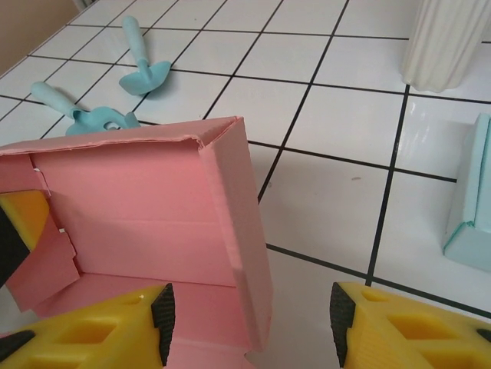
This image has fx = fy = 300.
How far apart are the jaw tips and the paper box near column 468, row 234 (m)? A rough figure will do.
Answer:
0.16 m
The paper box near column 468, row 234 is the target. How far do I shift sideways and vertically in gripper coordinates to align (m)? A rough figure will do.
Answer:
right by 0.13 m, down by 0.04 m
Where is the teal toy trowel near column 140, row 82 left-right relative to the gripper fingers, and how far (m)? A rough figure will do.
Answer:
left by 0.14 m
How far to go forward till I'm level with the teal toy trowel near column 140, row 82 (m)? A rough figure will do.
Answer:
0.35 m
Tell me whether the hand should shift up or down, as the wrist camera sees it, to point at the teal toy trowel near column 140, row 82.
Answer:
up
